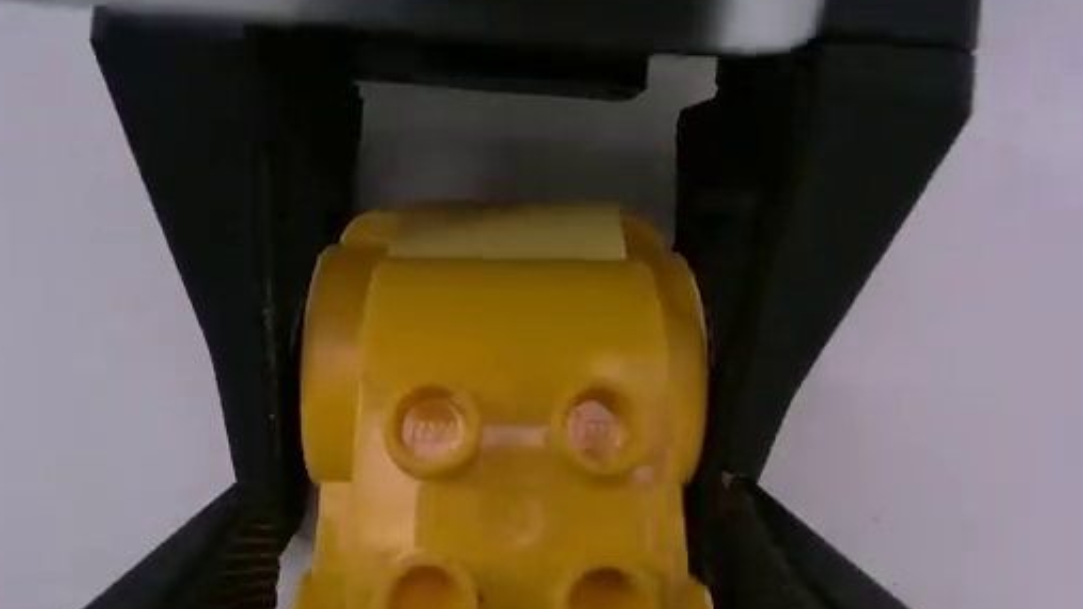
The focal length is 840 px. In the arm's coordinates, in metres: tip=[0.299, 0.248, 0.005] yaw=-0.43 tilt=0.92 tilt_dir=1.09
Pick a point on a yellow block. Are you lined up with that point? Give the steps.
Yellow block: pixel (505, 360)
Spot straight below the gripper: (491, 526)
Gap right in the picture ≈ 0.001 m
Gap up in the picture ≈ 0.016 m
Picture right, in the arm's axes = (cos(yaw), sin(yaw)) = (cos(-0.43), sin(-0.43)) = (0.909, -0.417)
Picture up, in the arm's axes = (-sin(yaw), cos(yaw)) = (0.417, 0.909)
Move = gap right * picture right + gap up * picture up = 0.001 * (0.909, -0.417) + 0.016 * (0.417, 0.909) = (0.008, 0.014) m
Goal = tip + move = (0.299, 0.248) + (0.008, 0.014) = (0.307, 0.262) m
Distance to move = sqrt(0.008^2 + 0.014^2) = 0.016 m
Lined up (within 0.02 m)? 0.016 < 0.02, so yes
